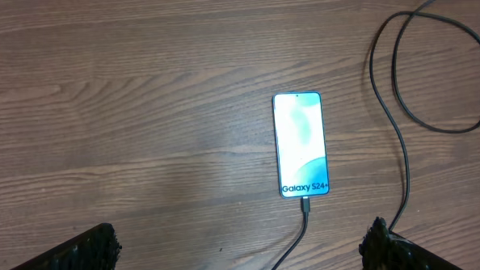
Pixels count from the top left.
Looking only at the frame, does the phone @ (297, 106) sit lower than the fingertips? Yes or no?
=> no
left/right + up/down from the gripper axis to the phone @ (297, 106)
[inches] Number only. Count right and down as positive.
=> 3.1, 2.0
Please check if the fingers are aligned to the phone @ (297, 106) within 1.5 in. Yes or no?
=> no
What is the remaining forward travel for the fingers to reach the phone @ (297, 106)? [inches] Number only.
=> 12.5
